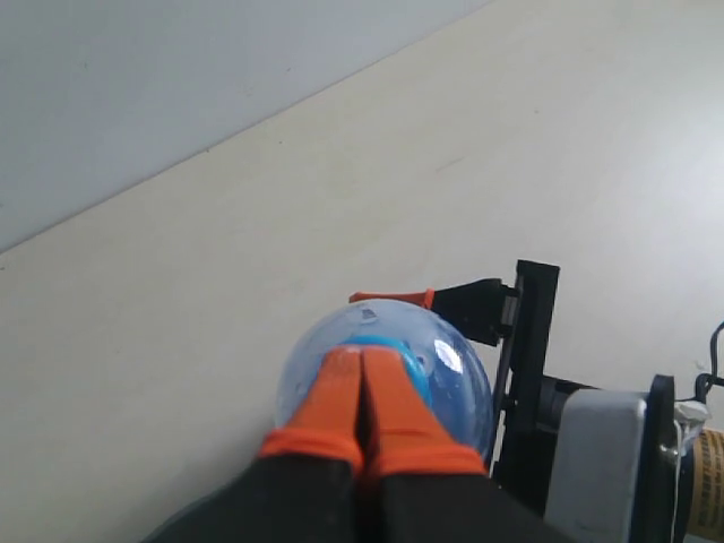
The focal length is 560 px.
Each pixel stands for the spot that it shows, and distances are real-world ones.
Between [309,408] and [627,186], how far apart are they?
19.67 inches

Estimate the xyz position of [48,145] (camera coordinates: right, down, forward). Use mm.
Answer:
(-212, -69, 383)

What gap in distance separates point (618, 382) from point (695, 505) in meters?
0.23

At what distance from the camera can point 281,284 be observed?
427mm

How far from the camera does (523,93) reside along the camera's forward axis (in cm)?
56.3

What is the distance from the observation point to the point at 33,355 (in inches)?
15.00

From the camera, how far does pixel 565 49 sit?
60.5 centimetres

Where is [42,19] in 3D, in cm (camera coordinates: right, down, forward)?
(-17.9, -12.7, 31.7)

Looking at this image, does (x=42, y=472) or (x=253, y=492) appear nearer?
(x=253, y=492)

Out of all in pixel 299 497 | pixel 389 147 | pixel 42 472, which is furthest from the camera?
pixel 389 147

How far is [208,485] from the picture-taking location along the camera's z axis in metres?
0.35

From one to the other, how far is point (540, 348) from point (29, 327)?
34.2 cm

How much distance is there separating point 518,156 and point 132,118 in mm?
332

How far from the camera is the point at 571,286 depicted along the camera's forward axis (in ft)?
1.48

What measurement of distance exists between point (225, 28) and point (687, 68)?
0.49 meters

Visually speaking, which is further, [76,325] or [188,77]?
[188,77]

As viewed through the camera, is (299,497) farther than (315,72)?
No

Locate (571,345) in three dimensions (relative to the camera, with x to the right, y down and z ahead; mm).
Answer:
(161, 75, 425)

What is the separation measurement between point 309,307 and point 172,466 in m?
0.14

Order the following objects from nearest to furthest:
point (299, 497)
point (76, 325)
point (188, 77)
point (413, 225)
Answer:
point (299, 497) < point (76, 325) < point (188, 77) < point (413, 225)

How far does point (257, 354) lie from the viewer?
0.40 meters

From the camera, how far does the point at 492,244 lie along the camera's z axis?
1.525ft

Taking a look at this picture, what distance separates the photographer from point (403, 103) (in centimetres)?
53.9
